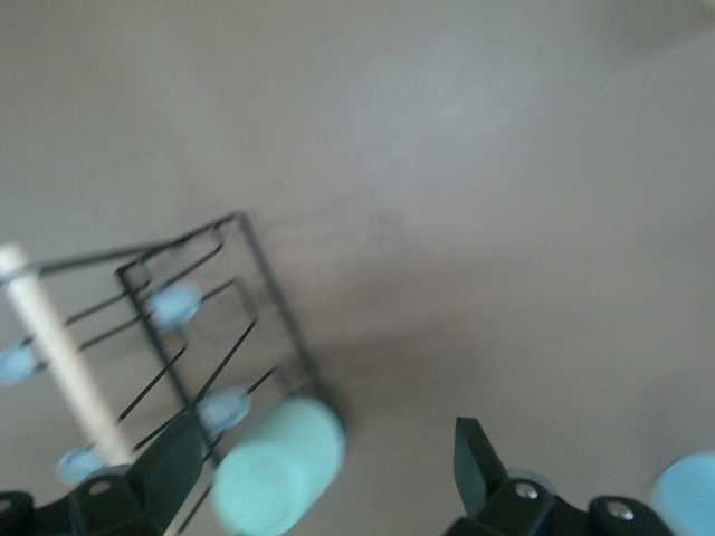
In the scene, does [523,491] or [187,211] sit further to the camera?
[187,211]

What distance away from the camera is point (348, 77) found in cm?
35.0

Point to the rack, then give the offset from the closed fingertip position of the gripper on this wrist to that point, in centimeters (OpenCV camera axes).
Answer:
(223, 323), offset (-11.4, -1.1, 23.3)

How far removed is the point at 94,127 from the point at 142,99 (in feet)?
0.170

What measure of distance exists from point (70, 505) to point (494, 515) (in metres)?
0.098

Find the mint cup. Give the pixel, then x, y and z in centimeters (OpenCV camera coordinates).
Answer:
(279,462), at (-5.0, 11.9, 26.5)

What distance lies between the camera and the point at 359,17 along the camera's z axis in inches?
13.42

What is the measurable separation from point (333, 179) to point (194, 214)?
0.128 meters

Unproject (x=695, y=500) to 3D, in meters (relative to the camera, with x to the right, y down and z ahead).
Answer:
(0.286, 0.198, 0.367)

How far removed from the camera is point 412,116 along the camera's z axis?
0.350 m

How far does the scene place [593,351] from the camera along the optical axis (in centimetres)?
36.9

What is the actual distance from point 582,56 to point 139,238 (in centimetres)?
40.1

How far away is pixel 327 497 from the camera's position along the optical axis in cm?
41.8

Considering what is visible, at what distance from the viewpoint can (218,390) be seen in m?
0.409

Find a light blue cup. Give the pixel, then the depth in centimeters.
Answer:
(686, 496), 37.0 centimeters

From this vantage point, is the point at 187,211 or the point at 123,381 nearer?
the point at 187,211

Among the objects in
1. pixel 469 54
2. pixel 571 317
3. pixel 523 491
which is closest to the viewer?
pixel 523 491

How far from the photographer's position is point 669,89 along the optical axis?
32.8 cm

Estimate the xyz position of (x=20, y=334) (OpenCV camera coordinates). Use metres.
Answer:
(-0.328, 0.063, 0.413)

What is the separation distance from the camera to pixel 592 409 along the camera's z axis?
0.377 m
